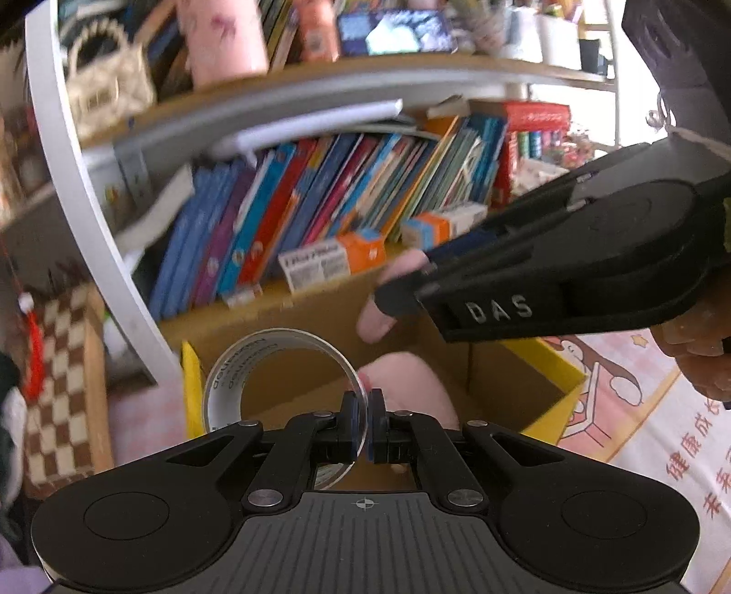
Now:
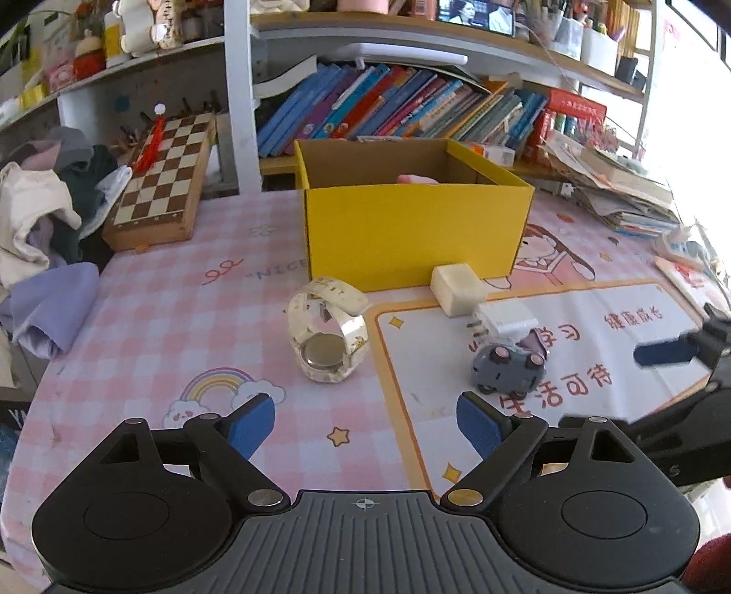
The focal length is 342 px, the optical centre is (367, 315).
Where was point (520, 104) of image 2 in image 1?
[477, 139]
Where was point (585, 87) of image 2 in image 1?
[536, 86]
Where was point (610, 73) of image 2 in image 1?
[576, 67]
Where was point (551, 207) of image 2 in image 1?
hidden
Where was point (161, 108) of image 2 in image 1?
[27, 300]
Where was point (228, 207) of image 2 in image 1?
[147, 413]
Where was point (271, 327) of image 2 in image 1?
out of view
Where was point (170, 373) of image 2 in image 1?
out of view
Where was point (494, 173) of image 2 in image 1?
hidden
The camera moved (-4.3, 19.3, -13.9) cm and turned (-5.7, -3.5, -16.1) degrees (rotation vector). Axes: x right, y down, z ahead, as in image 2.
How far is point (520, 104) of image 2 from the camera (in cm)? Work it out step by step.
In image 1: (477, 139)
Lens distortion: too large to triangulate
Depth by eye ≈ 59.9 cm
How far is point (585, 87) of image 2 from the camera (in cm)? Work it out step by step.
In image 1: (536, 86)
Lens distortion: too large to triangulate
Depth by eye ≈ 71.1 cm
